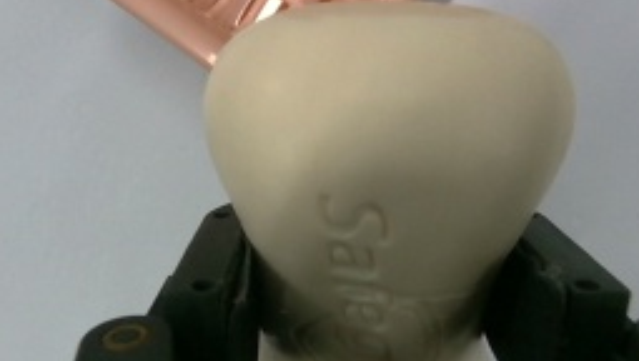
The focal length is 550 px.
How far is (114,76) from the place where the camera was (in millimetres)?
178

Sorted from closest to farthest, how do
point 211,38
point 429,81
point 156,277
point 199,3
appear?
point 429,81
point 211,38
point 199,3
point 156,277

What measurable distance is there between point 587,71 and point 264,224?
124 mm

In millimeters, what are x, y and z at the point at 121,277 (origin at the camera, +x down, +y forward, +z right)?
(34, 191, -70)

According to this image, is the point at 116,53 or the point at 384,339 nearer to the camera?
the point at 384,339

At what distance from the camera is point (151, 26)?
0.140 metres

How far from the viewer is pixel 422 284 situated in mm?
79

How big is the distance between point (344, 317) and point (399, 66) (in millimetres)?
39

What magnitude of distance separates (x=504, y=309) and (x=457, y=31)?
0.047m

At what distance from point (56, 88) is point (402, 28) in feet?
0.485

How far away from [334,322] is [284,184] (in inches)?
1.00

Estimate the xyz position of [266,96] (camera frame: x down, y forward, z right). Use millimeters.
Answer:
(-11, 72, -7)

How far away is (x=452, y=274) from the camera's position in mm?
79

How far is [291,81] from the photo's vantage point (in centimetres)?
7.0

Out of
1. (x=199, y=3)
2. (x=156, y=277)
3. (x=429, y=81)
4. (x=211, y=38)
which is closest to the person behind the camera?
(x=429, y=81)

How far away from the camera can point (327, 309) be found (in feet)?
0.273

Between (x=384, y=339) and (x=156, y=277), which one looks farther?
(x=156, y=277)

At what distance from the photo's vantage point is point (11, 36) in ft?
0.589

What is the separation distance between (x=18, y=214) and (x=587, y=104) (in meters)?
0.191

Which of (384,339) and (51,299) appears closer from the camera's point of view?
(384,339)

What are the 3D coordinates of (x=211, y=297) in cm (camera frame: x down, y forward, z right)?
(1.6, 7.3, -1.5)

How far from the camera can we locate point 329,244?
0.250 ft

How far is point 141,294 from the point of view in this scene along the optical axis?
191mm
